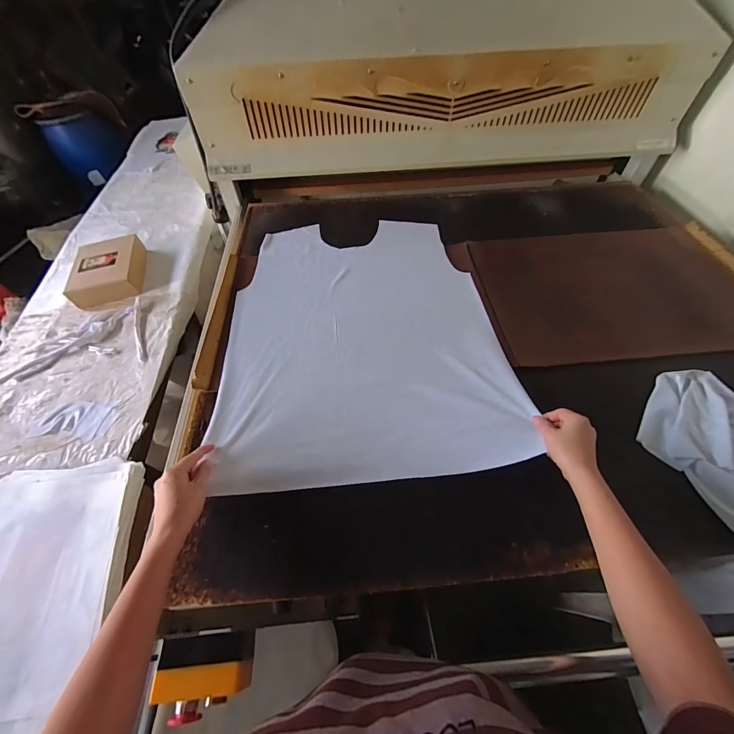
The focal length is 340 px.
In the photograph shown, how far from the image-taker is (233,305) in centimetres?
77.1

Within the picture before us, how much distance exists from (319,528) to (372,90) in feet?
3.431

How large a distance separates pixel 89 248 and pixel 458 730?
1.563m

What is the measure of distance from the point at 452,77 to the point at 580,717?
131.1 cm

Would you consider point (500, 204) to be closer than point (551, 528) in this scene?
No

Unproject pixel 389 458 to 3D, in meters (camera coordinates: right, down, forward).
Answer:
(0.038, 0.151, 0.557)

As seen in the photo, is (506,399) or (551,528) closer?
(551,528)

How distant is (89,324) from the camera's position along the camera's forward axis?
1063mm

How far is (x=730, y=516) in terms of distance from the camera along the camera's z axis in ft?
1.575

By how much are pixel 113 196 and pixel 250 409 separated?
66.03 inches

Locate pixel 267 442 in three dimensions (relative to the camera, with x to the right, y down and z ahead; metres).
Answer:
(-0.166, 0.127, 0.562)

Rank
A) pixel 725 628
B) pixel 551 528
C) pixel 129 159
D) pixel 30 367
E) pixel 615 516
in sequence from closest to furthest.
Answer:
pixel 615 516
pixel 551 528
pixel 725 628
pixel 30 367
pixel 129 159

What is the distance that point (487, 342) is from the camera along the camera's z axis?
27.03 inches

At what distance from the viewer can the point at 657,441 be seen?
559mm

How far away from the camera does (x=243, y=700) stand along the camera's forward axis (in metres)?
0.607

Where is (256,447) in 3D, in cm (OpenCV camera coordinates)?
(-18.3, 13.3, 55.4)

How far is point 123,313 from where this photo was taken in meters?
1.084

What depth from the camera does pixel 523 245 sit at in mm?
893

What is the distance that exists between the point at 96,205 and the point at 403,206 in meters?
1.494

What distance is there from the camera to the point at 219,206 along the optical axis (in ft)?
3.601

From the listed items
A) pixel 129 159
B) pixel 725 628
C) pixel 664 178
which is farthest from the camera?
pixel 129 159

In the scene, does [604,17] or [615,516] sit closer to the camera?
[615,516]

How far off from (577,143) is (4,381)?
6.103ft
